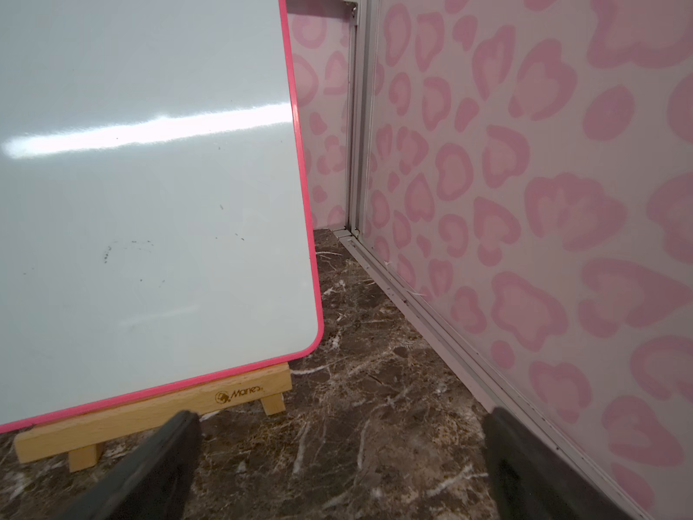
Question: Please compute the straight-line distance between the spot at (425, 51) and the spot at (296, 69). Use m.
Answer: 0.21 metres

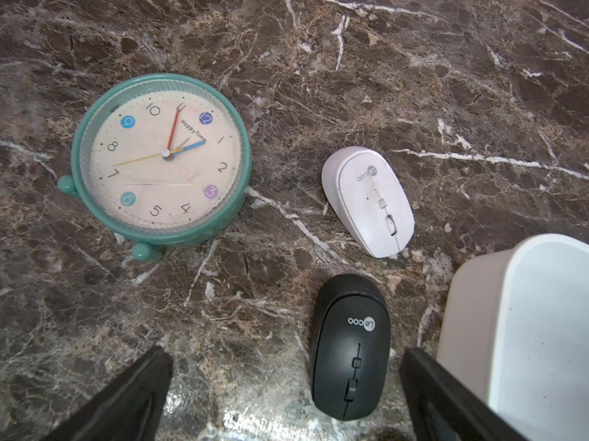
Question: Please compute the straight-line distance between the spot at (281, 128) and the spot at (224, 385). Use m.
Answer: 0.21 metres

